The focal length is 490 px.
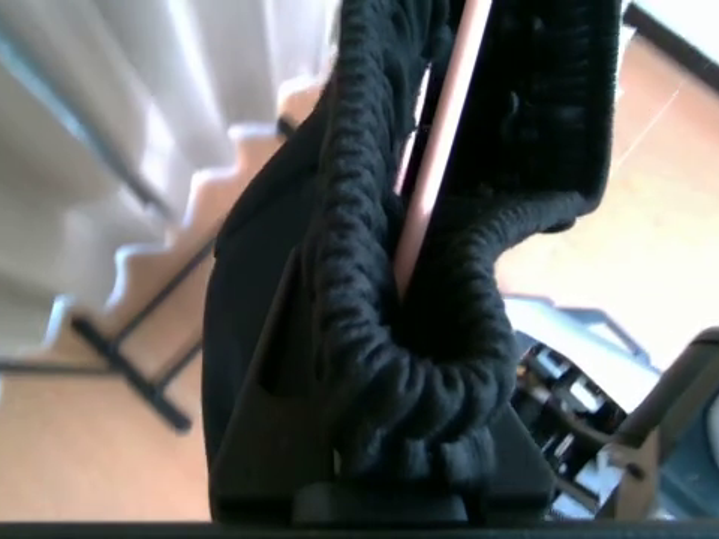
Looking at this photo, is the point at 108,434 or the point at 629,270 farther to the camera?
the point at 629,270

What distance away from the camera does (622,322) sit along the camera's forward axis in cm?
136.9

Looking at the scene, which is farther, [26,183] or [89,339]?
[89,339]

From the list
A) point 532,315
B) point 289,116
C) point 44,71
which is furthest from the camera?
point 289,116

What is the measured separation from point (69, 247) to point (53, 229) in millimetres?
92

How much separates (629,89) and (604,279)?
1.953 feet

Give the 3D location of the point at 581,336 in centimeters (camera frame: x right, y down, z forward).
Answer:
(46.9, 14.2, 109.3)

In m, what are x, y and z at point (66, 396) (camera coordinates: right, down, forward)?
(-0.737, 0.319, 1.166)

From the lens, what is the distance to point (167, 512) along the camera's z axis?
112.6 centimetres

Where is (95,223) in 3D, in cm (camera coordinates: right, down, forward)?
(-57.9, -10.0, 102.2)

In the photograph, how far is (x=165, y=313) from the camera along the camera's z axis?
4.038 ft

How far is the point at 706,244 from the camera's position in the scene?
1442 mm

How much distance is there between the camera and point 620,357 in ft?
3.627

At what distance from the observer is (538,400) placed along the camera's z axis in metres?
1.098

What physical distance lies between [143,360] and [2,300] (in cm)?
37.1

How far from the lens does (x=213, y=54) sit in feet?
3.357

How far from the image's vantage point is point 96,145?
790 millimetres

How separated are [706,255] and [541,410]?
29.30 inches

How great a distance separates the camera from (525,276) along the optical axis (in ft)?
4.485

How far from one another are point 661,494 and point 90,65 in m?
0.840

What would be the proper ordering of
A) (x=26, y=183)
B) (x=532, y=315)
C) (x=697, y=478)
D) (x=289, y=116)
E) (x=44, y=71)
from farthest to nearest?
1. (x=289, y=116)
2. (x=532, y=315)
3. (x=26, y=183)
4. (x=44, y=71)
5. (x=697, y=478)

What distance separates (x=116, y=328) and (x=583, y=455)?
43.49 inches

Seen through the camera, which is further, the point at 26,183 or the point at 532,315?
the point at 532,315
